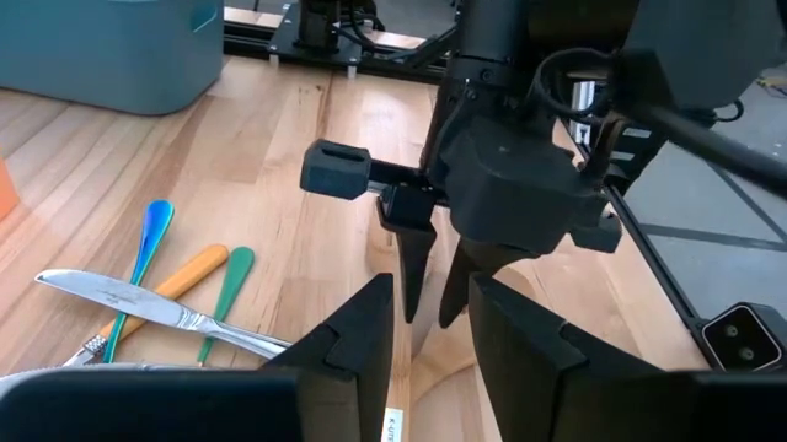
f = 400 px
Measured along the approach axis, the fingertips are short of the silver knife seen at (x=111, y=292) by 12.4 centimetres.
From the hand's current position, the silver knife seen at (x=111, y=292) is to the left.
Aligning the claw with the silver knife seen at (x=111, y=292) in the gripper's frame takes 19.2 centimetres left and 7.1 centimetres down.
